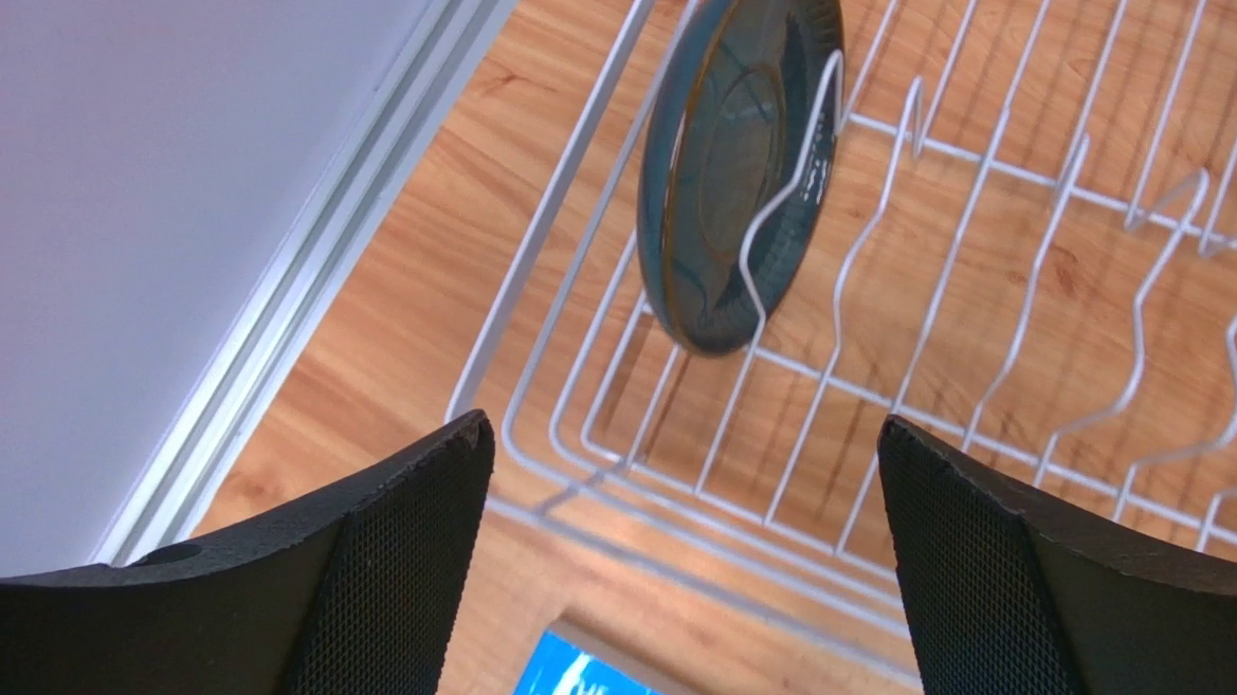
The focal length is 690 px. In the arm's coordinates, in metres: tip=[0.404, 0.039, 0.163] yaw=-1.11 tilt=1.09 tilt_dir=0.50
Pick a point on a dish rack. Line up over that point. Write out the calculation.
Dish rack: pixel (1065, 302)
Going straight down, the gripper lands at: (710, 465)
Gap right in the picture ≈ 0.152 m
Gap up in the picture ≈ 0.071 m
Picture right, in the arm's axes = (cos(yaw), sin(yaw)) = (cos(-1.11), sin(-1.11)) = (0.445, -0.896)
Picture up, in the arm's axes = (-sin(yaw), cos(yaw)) = (0.896, 0.445)
Move = gap right * picture right + gap up * picture up = 0.152 * (0.445, -0.896) + 0.071 * (0.896, 0.445) = (0.131, -0.105) m
Target = tip + move = (0.404, 0.039) + (0.131, -0.105) = (0.535, -0.066) m
Length of the move = sqrt(0.131^2 + (-0.105)^2) = 0.168 m
Lined up to begin with (within 0.02 m)? 0.168 >= 0.02, so no
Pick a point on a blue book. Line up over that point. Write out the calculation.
Blue book: pixel (585, 682)
Going straight down, the gripper lands at: (710, 465)
Gap right in the picture ≈ -0.047 m
Gap up in the picture ≈ -0.084 m
Picture right, in the arm's axes = (cos(yaw), sin(yaw)) = (cos(-1.11), sin(-1.11)) = (0.445, -0.896)
Picture up, in the arm's axes = (-sin(yaw), cos(yaw)) = (0.896, 0.445)
Move = gap right * picture right + gap up * picture up = -0.047 * (0.445, -0.896) + (-0.084) * (0.896, 0.445) = (-0.096, 0.005) m
Target = tip + move = (0.404, 0.039) + (-0.096, 0.005) = (0.308, 0.044) m
Length of the move = sqrt((-0.096)^2 + 0.005^2) = 0.096 m
Lined up to begin with (within 0.02 m)? 0.096 >= 0.02, so no
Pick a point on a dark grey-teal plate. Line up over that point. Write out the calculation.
Dark grey-teal plate: pixel (731, 120)
Going straight down, the gripper lands at: (710, 465)
Gap right in the picture ≈ 0.010 m
Gap up in the picture ≈ 0.103 m
Picture right, in the arm's axes = (cos(yaw), sin(yaw)) = (cos(-1.11), sin(-1.11)) = (0.445, -0.896)
Picture up, in the arm's axes = (-sin(yaw), cos(yaw)) = (0.896, 0.445)
Move = gap right * picture right + gap up * picture up = 0.010 * (0.445, -0.896) + 0.103 * (0.896, 0.445) = (0.097, 0.037) m
Target = tip + move = (0.404, 0.039) + (0.097, 0.037) = (0.501, 0.076) m
Length of the move = sqrt(0.097^2 + 0.037^2) = 0.104 m
Lined up to begin with (within 0.02 m)? 0.104 >= 0.02, so no
